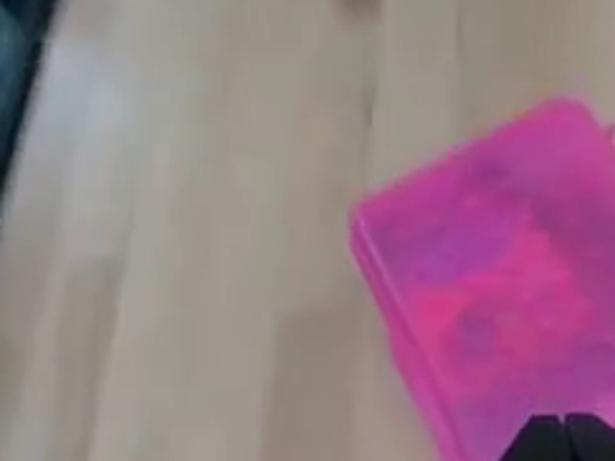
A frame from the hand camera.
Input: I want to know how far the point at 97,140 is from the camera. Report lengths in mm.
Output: roughly 543 mm
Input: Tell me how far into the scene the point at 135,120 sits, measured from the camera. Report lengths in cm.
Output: roughly 54.0 cm
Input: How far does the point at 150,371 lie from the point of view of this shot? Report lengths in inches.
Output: roughly 17.6 in
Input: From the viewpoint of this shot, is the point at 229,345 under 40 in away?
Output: yes
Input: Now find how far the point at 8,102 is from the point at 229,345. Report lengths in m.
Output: roughly 0.247 m
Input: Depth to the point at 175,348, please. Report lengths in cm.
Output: roughly 44.8 cm
